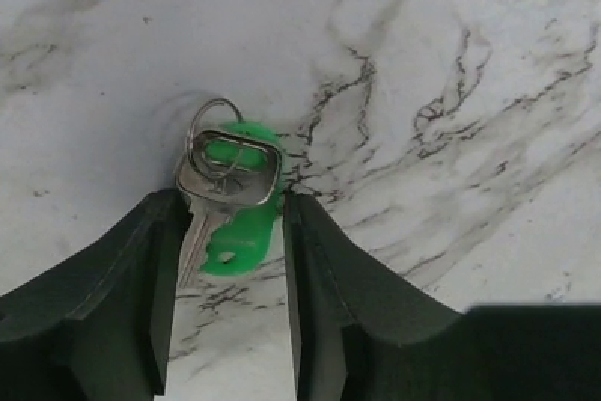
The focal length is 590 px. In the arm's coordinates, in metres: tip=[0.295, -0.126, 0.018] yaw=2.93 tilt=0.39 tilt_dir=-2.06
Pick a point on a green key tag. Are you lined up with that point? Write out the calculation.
Green key tag: at (240, 244)
Spot straight below the gripper: (232, 207)
Error right in the picture ≈ 0.001 m
Error up in the picture ≈ -0.014 m
Picture right, in the arm's axes = (cos(yaw), sin(yaw)) = (cos(2.93), sin(2.93)) = (-0.978, 0.210)
Picture up, in the arm's axes = (-sin(yaw), cos(yaw)) = (-0.210, -0.978)
Move = error right * picture right + error up * picture up = 0.001 * (-0.978, 0.210) + (-0.014) * (-0.210, -0.978) = (0.002, 0.014) m
New position = tip + move = (0.295, -0.126) + (0.002, 0.014) = (0.297, -0.112) m
Distance to move = sqrt(0.002^2 + 0.014^2) = 0.014 m
Lined up (within 0.02 m)? 0.014 < 0.02, so yes
